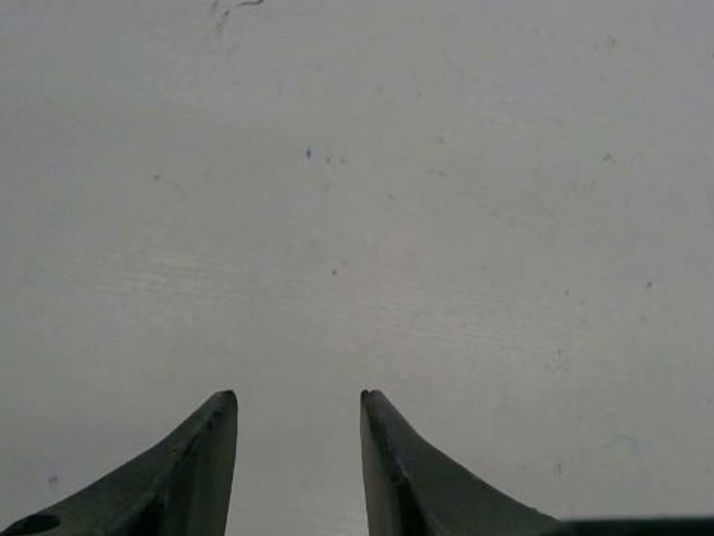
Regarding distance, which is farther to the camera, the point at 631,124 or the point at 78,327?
the point at 631,124

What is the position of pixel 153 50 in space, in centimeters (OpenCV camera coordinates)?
(-10.7, -11.4, 30.6)

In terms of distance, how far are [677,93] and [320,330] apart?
0.770ft

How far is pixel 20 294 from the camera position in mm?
274

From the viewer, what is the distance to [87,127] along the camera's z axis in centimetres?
29.4

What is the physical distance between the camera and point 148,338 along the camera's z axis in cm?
27.6

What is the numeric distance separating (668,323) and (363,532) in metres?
0.19

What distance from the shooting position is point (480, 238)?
0.30m

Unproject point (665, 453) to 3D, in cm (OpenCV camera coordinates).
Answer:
(15.3, 9.2, 28.8)

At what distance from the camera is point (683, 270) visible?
0.31m

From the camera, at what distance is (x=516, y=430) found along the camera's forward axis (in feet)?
0.93

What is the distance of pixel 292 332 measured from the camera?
0.28 meters

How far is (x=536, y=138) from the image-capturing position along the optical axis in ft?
1.04

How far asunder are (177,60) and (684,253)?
0.28m

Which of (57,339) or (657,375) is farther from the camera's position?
(657,375)

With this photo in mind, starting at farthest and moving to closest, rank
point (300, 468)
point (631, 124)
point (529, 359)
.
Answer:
1. point (631, 124)
2. point (529, 359)
3. point (300, 468)

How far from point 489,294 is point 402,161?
0.267 feet

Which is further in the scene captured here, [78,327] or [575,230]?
[575,230]

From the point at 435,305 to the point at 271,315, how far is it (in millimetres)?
82

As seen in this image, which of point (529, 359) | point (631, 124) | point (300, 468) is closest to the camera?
point (300, 468)

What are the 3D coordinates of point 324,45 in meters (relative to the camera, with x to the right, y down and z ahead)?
(-0.017, -0.118, 0.316)

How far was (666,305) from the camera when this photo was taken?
303 mm

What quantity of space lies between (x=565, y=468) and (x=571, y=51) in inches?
8.70
